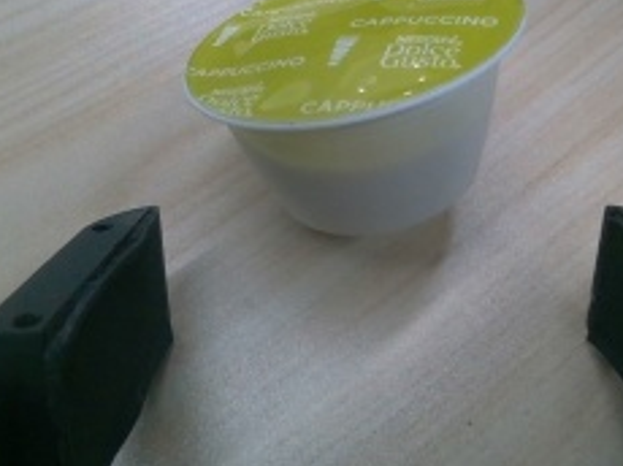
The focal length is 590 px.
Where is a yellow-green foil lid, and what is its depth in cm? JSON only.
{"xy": [372, 36], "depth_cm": 8.7}
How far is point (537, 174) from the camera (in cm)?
12.2
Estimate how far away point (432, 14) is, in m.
0.09
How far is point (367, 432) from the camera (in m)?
0.10
